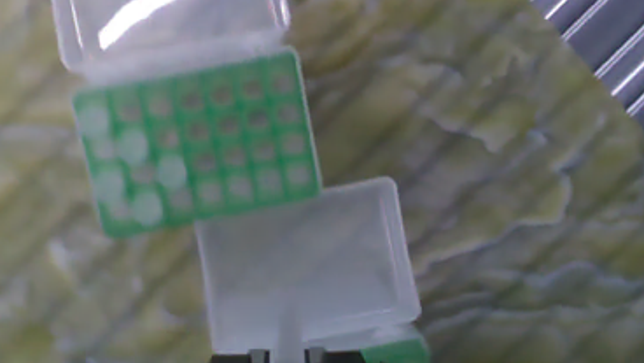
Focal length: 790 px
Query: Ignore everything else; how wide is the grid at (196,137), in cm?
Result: I'd estimate 7.9 cm.
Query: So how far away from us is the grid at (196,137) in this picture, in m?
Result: Roughly 0.431 m.
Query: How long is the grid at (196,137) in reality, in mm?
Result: It measures roughly 121 mm.
